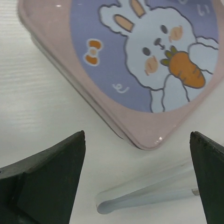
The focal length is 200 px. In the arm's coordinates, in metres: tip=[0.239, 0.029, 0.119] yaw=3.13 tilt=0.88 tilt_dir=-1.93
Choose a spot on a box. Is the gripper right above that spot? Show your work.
Box: pixel (96, 84)
Where the gripper would land: (118, 126)
Offset right in the image ≈ -0.020 m
Offset up in the image ≈ 0.040 m
Image right, in the arm's axes = (cos(yaw), sin(yaw)) = (cos(3.13), sin(3.13)) = (-1.000, 0.012)
Image up, in the arm's axes = (-sin(yaw), cos(yaw)) = (-0.012, -1.000)
Move = offset right × image right + offset up × image up = -0.020 × (-1.000, 0.012) + 0.040 × (-0.012, -1.000) = (0.020, -0.040) m
Target = tip + move = (0.239, 0.029) + (0.020, -0.040) = (0.259, -0.011) m
Distance to move = √(0.020² + (-0.040)²) = 0.045 m
Lined up (within 0.02 m)? 0.045 ≥ 0.02, so no
